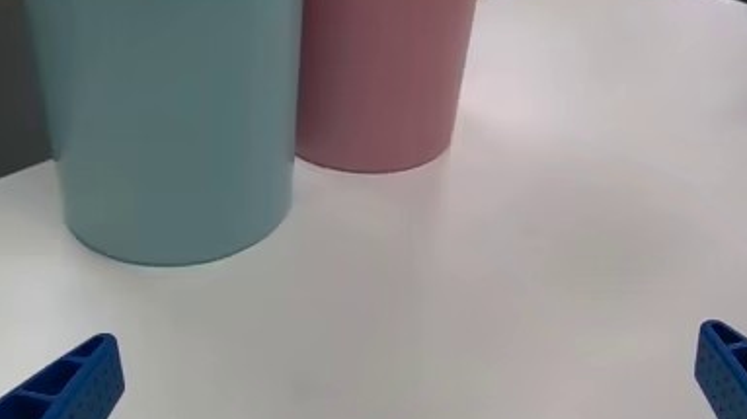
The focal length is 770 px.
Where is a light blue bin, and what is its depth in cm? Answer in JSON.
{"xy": [166, 10], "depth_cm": 37.3}
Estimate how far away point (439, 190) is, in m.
0.565
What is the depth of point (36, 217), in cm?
48.9
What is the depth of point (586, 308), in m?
0.469
